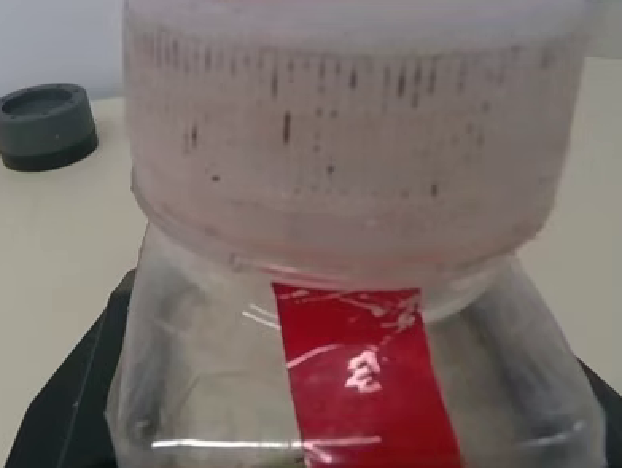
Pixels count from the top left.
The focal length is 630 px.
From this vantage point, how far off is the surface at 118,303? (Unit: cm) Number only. 7.4
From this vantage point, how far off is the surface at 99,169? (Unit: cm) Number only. 36.9
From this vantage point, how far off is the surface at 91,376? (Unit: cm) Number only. 6.7
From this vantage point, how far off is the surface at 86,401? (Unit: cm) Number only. 6.5
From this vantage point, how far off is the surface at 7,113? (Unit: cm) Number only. 36.2
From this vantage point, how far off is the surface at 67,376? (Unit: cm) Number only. 7.0
